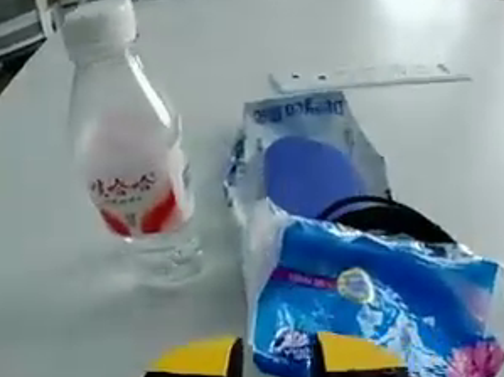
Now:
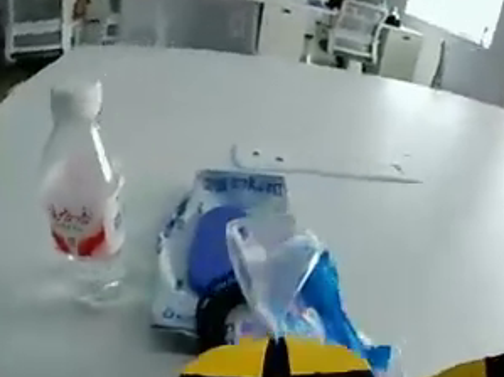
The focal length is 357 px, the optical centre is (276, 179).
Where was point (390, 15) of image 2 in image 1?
out of view
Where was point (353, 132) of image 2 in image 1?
[380, 40]
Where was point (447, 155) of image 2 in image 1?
[478, 51]
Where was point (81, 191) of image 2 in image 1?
[130, 152]
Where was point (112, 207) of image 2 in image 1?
[176, 160]
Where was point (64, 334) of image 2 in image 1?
[144, 330]
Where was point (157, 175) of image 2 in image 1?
[195, 123]
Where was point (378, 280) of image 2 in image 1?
[462, 184]
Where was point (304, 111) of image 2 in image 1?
[324, 29]
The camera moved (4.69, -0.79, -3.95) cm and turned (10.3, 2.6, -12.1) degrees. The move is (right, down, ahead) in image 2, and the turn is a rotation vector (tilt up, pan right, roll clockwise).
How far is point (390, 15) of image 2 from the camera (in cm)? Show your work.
In image 1: out of view, so can't triangulate
Depth ≈ 315.6 cm
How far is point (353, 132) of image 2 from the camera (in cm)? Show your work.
In image 1: (380, 40)
Lens distortion: too large to triangulate
Depth ≈ 63.8 cm
